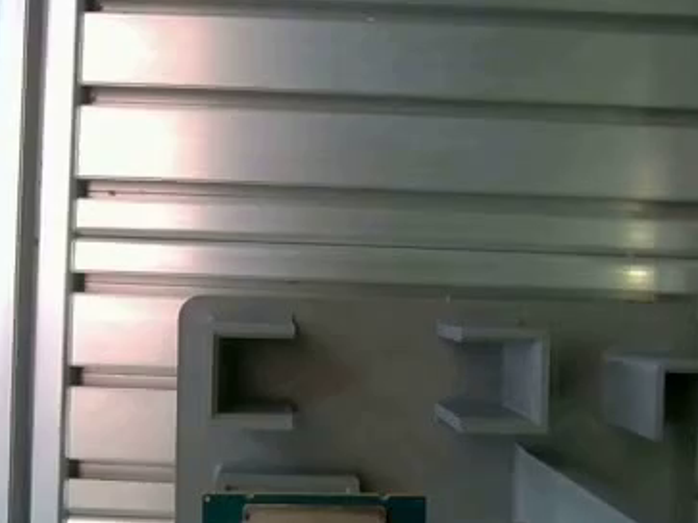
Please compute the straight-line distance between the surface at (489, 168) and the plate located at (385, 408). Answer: 11.1 centimetres
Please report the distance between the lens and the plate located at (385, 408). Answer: 32.0 centimetres
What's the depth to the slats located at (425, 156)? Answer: 33.1 centimetres
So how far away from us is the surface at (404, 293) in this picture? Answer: 32.9 centimetres
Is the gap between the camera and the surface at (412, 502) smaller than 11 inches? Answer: Yes
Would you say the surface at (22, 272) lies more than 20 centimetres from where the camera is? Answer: Yes
